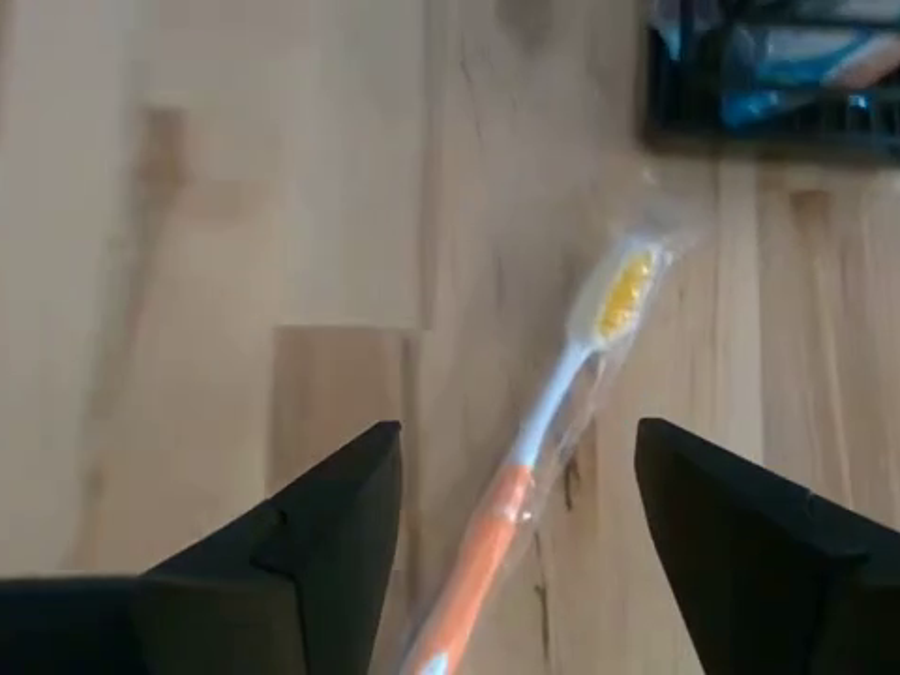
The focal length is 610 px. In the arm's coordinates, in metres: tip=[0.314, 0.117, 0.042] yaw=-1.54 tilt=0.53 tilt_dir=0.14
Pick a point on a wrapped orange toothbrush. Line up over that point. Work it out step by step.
Wrapped orange toothbrush: pixel (557, 405)
Going straight down, the gripper lands at: (524, 439)
Offset right in the image ~ 0.008 m
Offset up in the image ~ 0.010 m
Image right, in the arm's axes = (cos(yaw), sin(yaw)) = (cos(-1.54), sin(-1.54)) = (0.031, -1.000)
Image up, in the arm's axes = (-sin(yaw), cos(yaw)) = (1.000, 0.031)
Move = offset right * image right + offset up * image up = 0.008 * (0.031, -1.000) + 0.010 * (1.000, 0.031) = (0.010, -0.008) m
Goal = tip + move = (0.314, 0.117) + (0.010, -0.008) = (0.324, 0.109) m
Length of the move = sqrt(0.010**2 + (-0.008)**2) = 0.013 m
Lined up before the move (within 0.02 m)? 0.013 < 0.02, so yes
